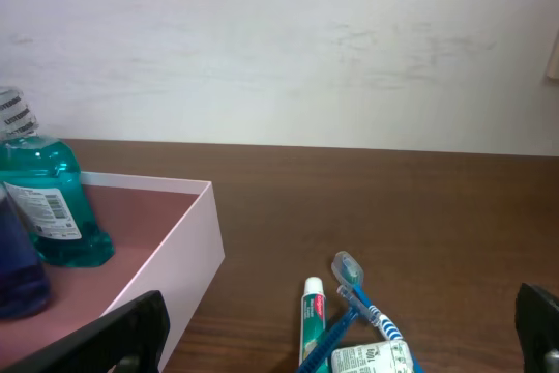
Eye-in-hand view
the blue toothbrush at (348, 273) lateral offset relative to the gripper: 1.8 cm to the right
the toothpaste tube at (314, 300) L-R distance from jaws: 1.3 cm to the left
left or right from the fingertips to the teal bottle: left
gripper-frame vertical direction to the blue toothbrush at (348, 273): down
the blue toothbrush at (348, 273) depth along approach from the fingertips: 18.3 cm
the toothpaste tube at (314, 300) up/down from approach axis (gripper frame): 13.3 cm down
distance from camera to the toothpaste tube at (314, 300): 28.0 cm
